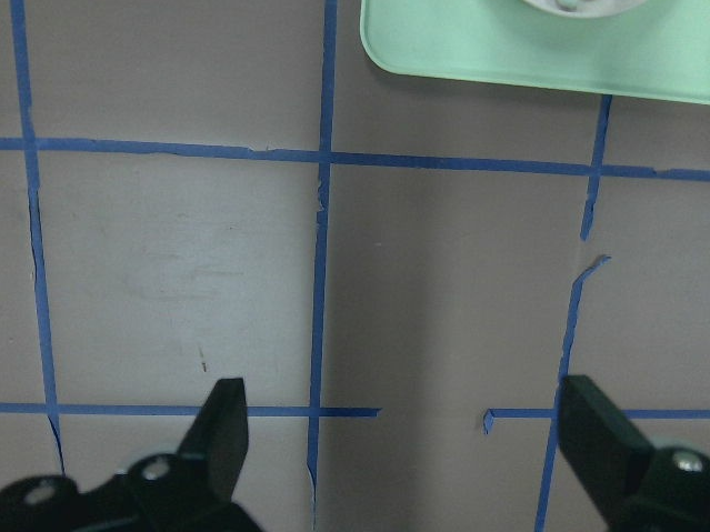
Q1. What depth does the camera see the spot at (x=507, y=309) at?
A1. ~0.482 m

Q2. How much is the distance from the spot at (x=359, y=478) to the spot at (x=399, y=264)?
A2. ~0.222 m

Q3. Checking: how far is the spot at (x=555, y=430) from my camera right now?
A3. ~0.532 m

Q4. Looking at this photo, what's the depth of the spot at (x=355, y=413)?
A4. ~0.500 m

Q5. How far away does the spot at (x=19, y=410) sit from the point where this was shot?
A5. ~0.479 m

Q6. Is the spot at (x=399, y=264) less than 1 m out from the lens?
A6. Yep

